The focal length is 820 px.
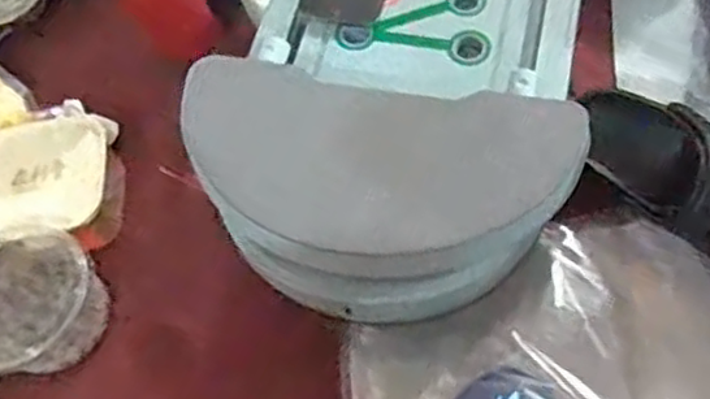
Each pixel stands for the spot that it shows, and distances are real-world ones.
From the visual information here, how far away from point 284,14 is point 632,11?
0.338 m

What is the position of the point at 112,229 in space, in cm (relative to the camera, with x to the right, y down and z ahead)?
(-20.8, 2.3, 78.2)

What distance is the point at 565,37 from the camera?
0.726 metres

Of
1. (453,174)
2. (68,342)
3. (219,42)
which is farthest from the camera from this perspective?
(219,42)

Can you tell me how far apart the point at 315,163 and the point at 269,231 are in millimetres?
63

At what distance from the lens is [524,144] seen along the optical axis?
613 mm

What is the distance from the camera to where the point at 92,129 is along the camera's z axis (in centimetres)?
76.8

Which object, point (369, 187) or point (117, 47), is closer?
point (369, 187)

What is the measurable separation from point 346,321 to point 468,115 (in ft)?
0.654

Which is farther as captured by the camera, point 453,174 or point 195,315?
point 195,315

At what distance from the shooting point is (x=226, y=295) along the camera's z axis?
2.461ft

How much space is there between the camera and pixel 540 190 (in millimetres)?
617

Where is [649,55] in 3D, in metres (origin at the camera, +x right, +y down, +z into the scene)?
(0.284, -0.139, 0.755)

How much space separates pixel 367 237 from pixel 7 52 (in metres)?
0.445

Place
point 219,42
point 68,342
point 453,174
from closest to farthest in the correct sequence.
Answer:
point 453,174 → point 68,342 → point 219,42

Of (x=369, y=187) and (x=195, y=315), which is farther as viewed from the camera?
(x=195, y=315)

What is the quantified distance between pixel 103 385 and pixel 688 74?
587 millimetres

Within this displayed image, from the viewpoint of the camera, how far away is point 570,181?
62.7 cm

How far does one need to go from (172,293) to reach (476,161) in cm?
30.1

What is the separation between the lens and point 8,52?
867 mm

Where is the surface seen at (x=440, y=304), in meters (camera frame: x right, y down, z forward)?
(0.071, 0.085, 0.679)

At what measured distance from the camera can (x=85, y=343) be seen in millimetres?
734

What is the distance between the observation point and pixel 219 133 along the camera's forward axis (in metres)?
0.672
